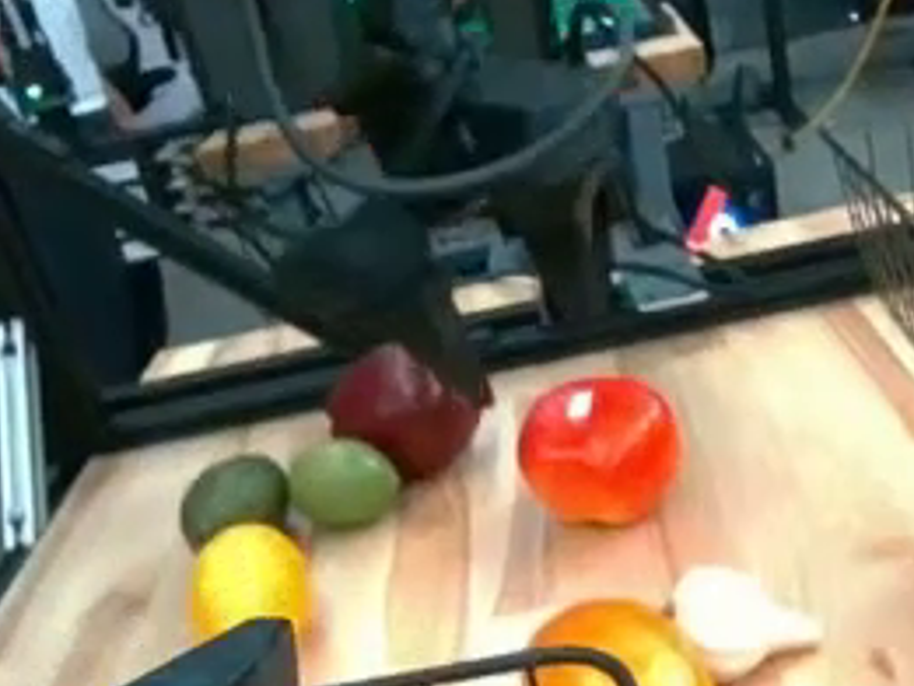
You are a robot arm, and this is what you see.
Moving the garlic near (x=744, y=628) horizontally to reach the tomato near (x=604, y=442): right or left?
Left.
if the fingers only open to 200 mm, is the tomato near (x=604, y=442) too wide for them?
No.
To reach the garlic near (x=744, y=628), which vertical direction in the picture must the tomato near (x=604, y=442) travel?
Down.
